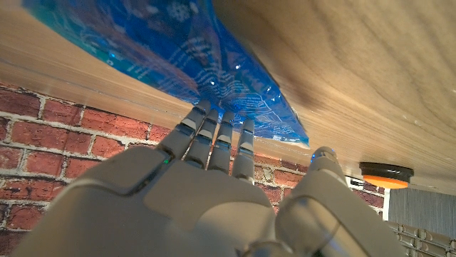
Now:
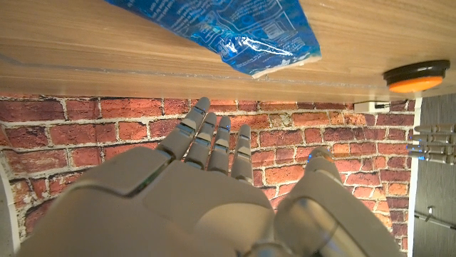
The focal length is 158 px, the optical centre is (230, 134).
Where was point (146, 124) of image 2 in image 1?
[125, 145]
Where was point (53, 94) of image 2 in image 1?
[34, 90]
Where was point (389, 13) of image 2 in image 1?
[365, 131]
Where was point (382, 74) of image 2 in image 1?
[358, 163]
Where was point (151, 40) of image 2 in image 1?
[151, 86]
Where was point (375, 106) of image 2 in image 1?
[351, 182]
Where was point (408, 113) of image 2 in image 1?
[379, 195]
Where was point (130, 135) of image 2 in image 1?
[103, 152]
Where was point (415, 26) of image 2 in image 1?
[385, 143]
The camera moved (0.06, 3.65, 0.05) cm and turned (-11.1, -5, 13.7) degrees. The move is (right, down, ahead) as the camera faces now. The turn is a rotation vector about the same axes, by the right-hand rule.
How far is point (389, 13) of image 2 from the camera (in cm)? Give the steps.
Same point in image 1: (365, 131)
Lens distortion: small, but non-square pixels can throw off triangulation
Depth by eye ≈ 15.5 cm
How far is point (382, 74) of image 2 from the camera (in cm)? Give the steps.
Same point in image 1: (358, 163)
Lens distortion: small, but non-square pixels can throw off triangulation
Depth by eye ≈ 34.5 cm
